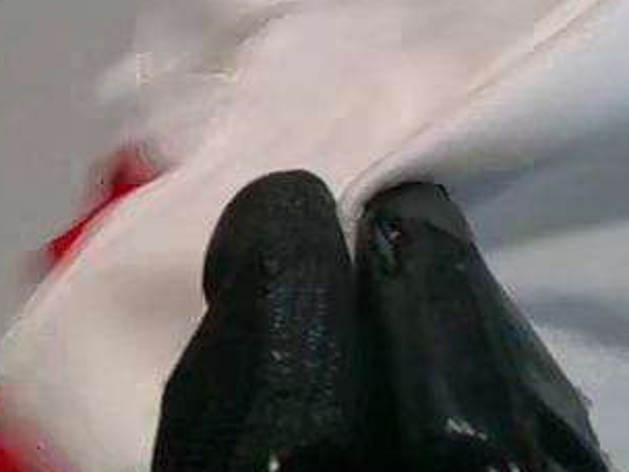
- the spot at pixel <601, 139> range from camera: 8.8 centimeters
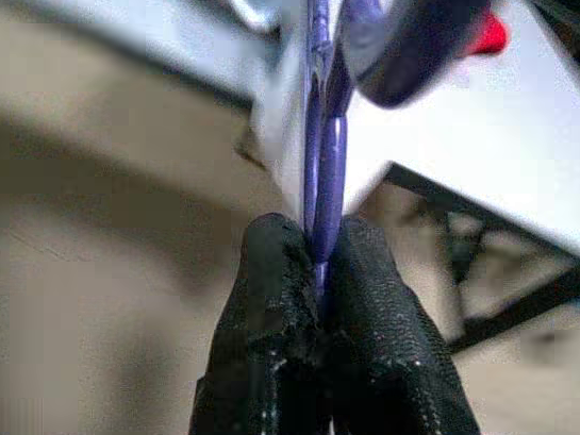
- the spot at pixel <395, 282> range from camera: 6.9 centimeters
